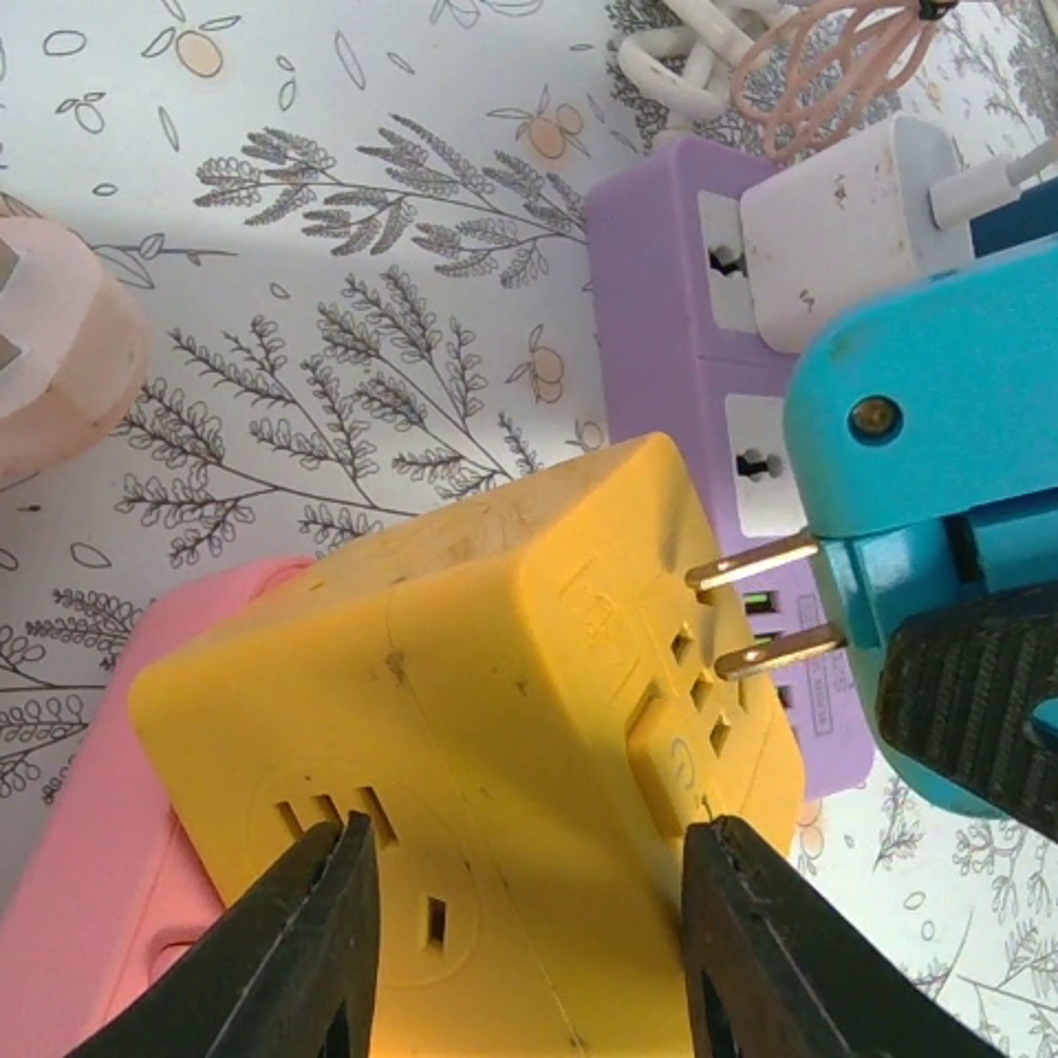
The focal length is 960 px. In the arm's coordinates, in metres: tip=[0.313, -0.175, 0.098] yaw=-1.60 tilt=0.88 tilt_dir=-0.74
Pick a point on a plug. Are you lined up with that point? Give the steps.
Plug: pixel (7, 347)
Where the gripper would land, going straight down: (526, 870)
Offset right in the image: about -0.042 m
Offset up in the image: about 0.066 m
Image right, in the arm's axes = (cos(yaw), sin(yaw)) = (cos(-1.60), sin(-1.60)) = (-0.029, -1.000)
Image up, in the arm's axes = (-sin(yaw), cos(yaw)) = (1.000, -0.029)
Move = offset right * image right + offset up * image up = -0.042 * (-0.029, -1.000) + 0.066 * (1.000, -0.029) = (0.067, 0.040) m
Goal = tip + move = (0.313, -0.175) + (0.067, 0.040) = (0.380, -0.135) m
Length of the move = sqrt(0.067^2 + 0.040^2) = 0.078 m
Lined up (within 0.02 m)? 0.078 >= 0.02, so no
